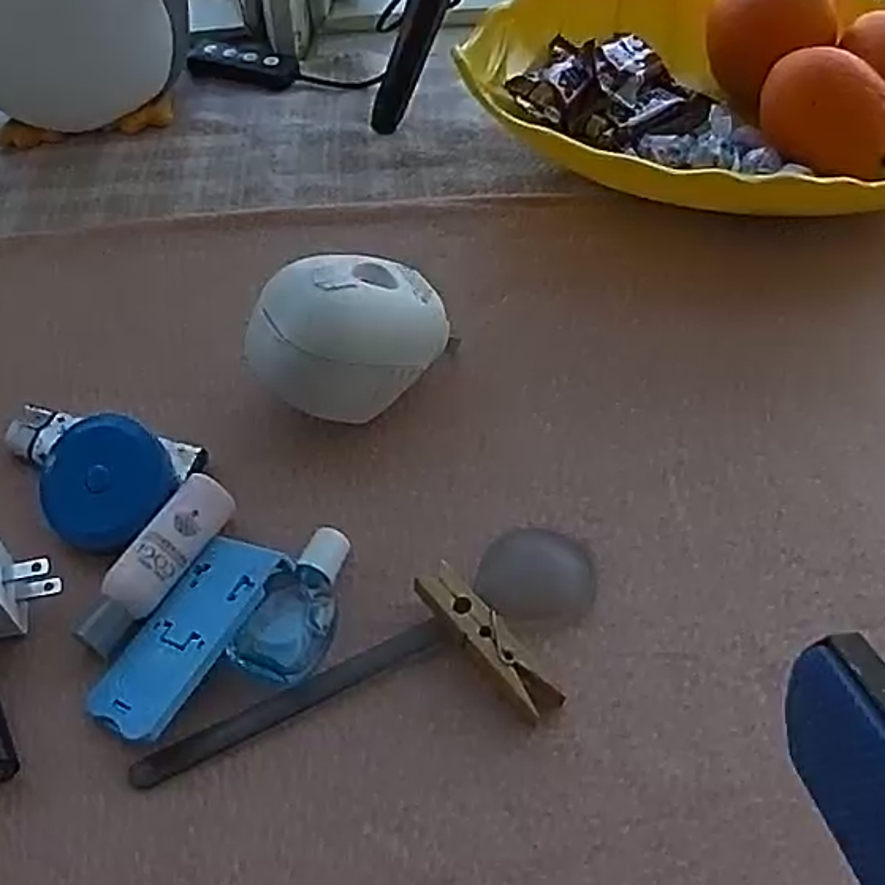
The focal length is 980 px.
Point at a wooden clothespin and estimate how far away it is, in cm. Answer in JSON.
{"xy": [478, 629], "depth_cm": 28.8}
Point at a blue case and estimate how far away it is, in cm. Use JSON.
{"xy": [162, 665], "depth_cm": 28.7}
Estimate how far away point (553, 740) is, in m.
0.274
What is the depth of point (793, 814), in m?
0.247
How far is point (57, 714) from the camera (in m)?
0.289
